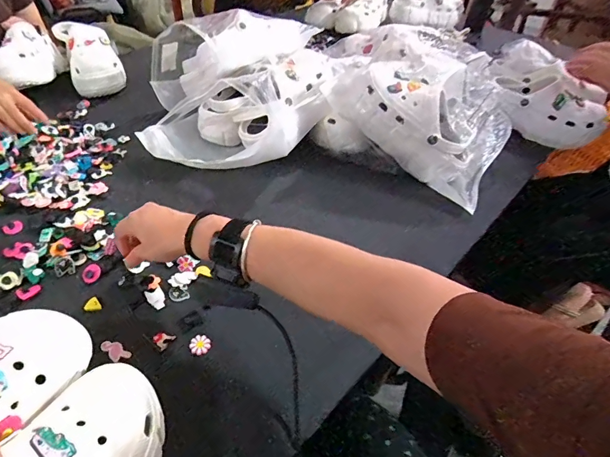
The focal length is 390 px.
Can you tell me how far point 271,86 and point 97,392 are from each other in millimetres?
498

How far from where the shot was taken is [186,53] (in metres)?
0.813

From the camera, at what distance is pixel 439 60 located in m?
0.718

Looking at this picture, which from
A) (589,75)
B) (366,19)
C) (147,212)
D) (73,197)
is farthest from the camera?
(366,19)

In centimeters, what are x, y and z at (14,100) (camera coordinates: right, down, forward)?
(-52.8, -23.4, 67.0)

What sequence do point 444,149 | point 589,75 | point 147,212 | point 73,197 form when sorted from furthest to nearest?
1. point 589,75
2. point 444,149
3. point 73,197
4. point 147,212

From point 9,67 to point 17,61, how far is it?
0.067 ft

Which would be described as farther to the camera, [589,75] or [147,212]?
[589,75]

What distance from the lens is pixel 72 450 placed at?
0.953 ft

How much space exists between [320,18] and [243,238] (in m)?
1.090

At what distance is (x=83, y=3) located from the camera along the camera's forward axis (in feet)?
6.591

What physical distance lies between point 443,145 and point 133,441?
603 mm

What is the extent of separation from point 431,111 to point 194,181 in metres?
0.412

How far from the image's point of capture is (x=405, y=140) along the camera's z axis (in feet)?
2.265

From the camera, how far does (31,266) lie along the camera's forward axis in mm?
502

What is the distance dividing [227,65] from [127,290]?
441mm

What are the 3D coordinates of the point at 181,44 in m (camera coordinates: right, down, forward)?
(-0.258, -0.383, 0.798)

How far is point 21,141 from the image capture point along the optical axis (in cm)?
67.0

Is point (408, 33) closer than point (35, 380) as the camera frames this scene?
No

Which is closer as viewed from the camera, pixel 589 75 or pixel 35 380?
pixel 35 380

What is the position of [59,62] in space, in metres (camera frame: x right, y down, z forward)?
(-0.573, -0.389, 0.873)

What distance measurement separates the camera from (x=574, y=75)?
93.8 centimetres

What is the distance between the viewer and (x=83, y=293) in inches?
19.32
